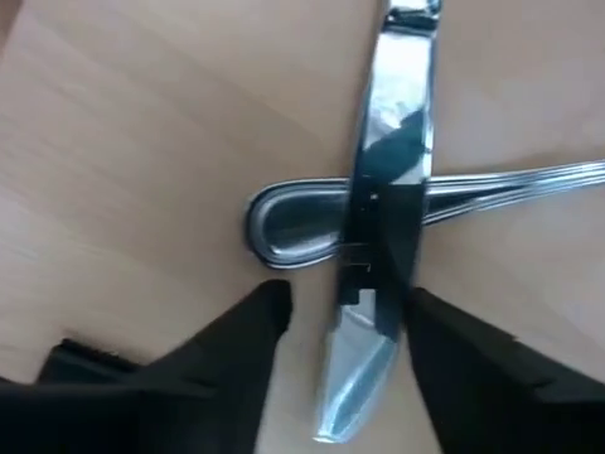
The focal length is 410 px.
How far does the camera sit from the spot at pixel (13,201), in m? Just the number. 0.088
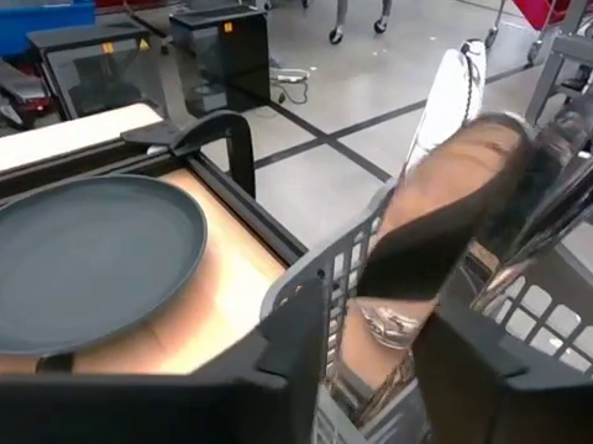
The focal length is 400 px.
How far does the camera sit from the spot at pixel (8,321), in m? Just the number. 0.296
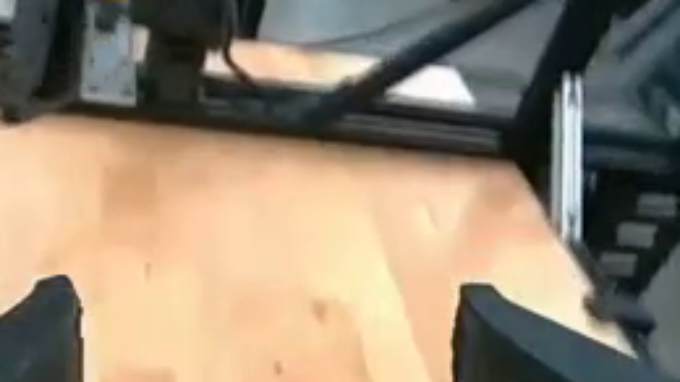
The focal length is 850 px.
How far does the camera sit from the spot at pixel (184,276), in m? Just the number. 0.627
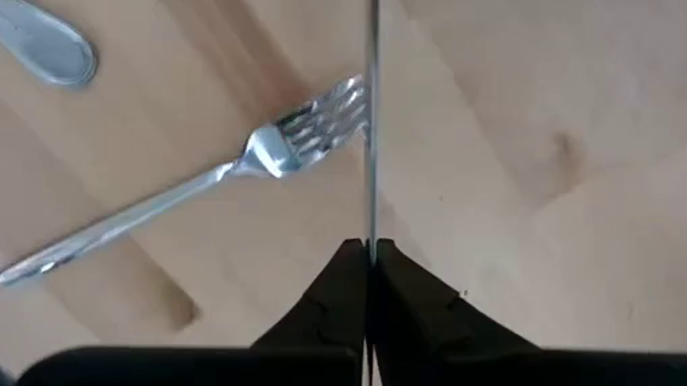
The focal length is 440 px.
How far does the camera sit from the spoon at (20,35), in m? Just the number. 0.141
